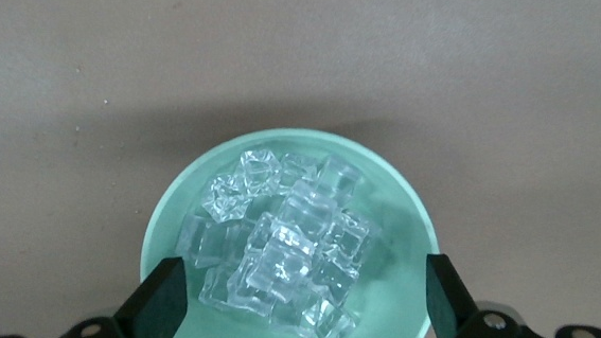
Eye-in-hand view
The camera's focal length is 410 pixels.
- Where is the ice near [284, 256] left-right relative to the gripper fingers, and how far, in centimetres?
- left: 1.4 centimetres
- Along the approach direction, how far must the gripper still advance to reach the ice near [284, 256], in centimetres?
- 4.5 centimetres
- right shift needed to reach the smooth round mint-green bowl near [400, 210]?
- yes
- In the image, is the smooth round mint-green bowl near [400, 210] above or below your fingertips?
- above
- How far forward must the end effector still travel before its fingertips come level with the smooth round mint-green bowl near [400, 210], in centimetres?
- 3.3 centimetres
